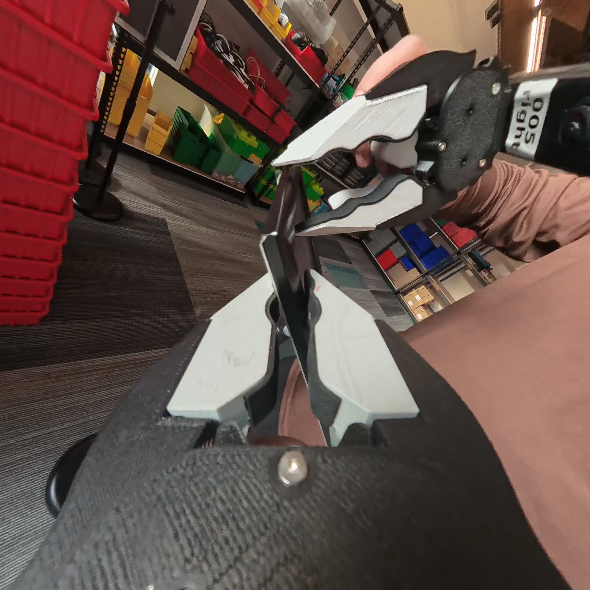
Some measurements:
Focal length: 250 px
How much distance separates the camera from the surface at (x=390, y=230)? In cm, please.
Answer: around 442.0 cm
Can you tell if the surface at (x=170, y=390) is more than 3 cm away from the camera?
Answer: yep
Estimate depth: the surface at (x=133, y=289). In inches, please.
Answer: around 48.5 in
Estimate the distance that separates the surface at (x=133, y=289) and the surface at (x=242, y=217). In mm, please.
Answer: around 1362 mm
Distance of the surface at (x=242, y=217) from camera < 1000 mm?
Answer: nope
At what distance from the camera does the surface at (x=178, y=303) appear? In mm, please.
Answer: around 1357 mm
